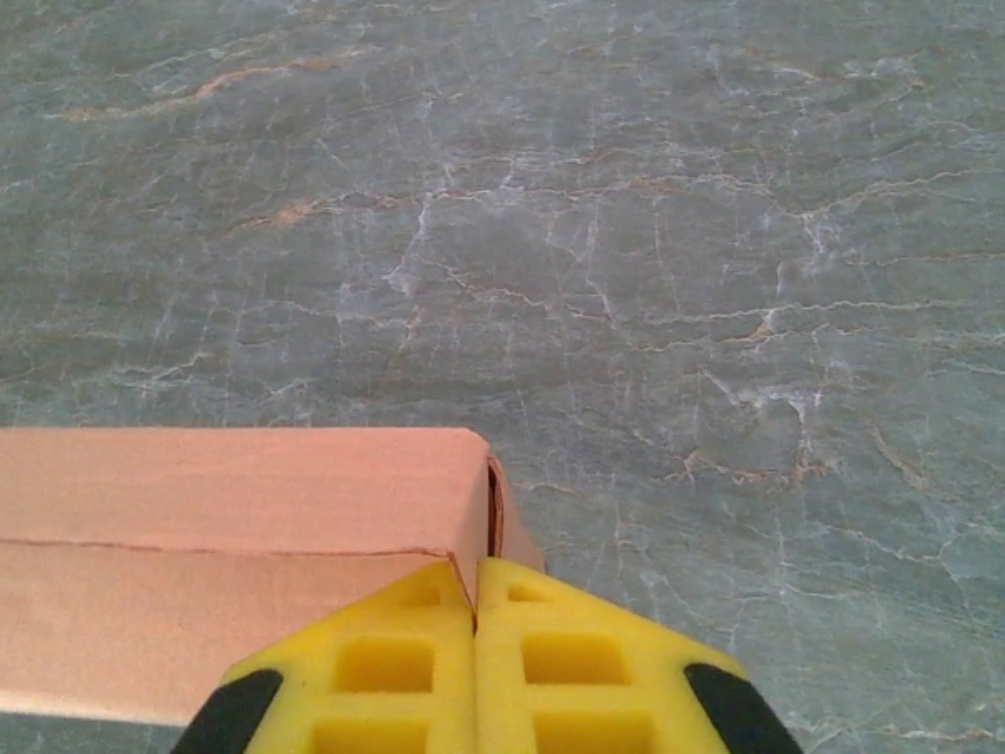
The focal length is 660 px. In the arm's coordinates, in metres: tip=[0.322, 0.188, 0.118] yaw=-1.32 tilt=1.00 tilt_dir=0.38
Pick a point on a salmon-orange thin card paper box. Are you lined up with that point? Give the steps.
Salmon-orange thin card paper box: pixel (114, 562)
Spot straight below the gripper: (479, 593)
Offset right in the image ≈ -0.051 m
Offset up in the image ≈ 0.005 m
Image right, in the arm's axes = (cos(yaw), sin(yaw)) = (cos(-1.32), sin(-1.32)) = (0.248, -0.969)
Image up, in the arm's axes = (-sin(yaw), cos(yaw)) = (0.969, 0.248)
Move = offset right × image right + offset up × image up = -0.051 × (0.248, -0.969) + 0.005 × (0.969, 0.248) = (-0.008, 0.051) m
Target = tip + move = (0.322, 0.188) + (-0.008, 0.051) = (0.314, 0.239) m
Distance to move = √((-0.008)² + 0.051²) = 0.052 m
Lined up (within 0.02 m)? 0.052 ≥ 0.02, so no
